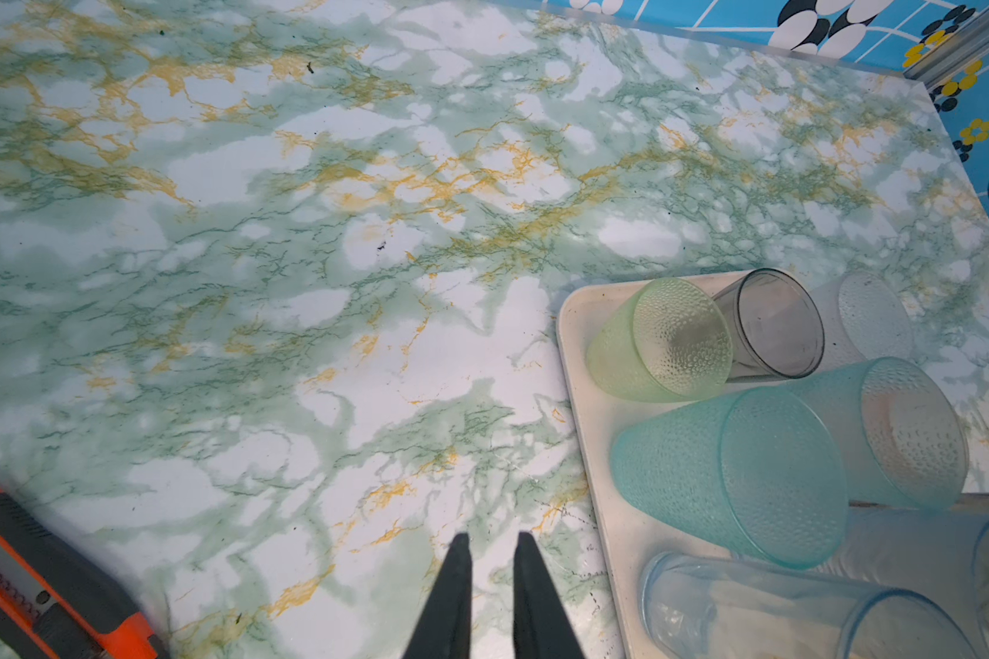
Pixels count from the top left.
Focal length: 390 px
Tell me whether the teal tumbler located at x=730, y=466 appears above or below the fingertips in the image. The teal tumbler located at x=730, y=466 appears above the fingertips in the image.
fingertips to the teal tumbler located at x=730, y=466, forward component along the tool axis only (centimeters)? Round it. Around 8cm to go.
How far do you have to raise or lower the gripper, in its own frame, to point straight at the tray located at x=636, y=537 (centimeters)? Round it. It's 16cm down in the gripper's frame.
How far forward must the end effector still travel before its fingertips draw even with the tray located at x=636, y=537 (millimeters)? Something like 126mm.
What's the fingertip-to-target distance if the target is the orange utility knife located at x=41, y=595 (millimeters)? Roughly 245mm.
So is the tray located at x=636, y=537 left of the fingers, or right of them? The answer is right.
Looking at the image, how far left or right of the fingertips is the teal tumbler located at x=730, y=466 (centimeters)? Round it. Close to 11cm right.
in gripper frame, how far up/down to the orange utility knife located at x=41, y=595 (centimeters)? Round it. You'd move 11cm down.
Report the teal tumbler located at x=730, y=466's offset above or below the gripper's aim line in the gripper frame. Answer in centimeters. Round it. Move 5cm down.
